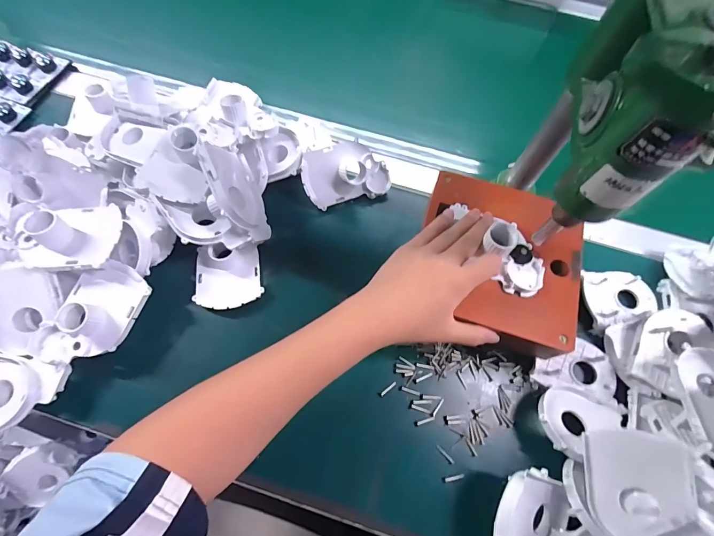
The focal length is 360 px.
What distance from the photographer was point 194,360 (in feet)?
1.17

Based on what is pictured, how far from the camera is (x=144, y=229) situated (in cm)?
34.0

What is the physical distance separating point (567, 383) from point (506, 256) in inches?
5.63

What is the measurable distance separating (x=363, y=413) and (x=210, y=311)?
18.4 centimetres

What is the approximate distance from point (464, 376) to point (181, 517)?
25.9 cm

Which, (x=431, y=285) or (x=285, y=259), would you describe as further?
(x=285, y=259)

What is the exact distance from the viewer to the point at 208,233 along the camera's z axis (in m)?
0.36

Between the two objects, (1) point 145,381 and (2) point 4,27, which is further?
(2) point 4,27

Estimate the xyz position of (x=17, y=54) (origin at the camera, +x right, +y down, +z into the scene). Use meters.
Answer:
(-0.440, -0.277, 0.463)

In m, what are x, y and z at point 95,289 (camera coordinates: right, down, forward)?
(-0.245, 0.020, 0.334)

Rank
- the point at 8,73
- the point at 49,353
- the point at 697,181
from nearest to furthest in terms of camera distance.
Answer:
1. the point at 49,353
2. the point at 8,73
3. the point at 697,181

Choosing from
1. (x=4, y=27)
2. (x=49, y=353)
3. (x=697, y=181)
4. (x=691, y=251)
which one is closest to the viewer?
(x=49, y=353)

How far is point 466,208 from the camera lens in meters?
0.35

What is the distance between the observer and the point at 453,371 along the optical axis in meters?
0.36

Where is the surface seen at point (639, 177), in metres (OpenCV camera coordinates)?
(0.155, -0.050, 0.195)

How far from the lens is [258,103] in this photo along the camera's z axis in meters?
0.44

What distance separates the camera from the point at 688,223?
0.77 metres

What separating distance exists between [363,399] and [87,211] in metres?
0.33

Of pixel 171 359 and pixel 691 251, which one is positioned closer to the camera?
pixel 171 359

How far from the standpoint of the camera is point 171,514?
221 millimetres

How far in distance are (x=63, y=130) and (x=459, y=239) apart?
465 mm

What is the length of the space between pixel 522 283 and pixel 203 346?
1.029ft

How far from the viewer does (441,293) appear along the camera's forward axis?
0.949 ft
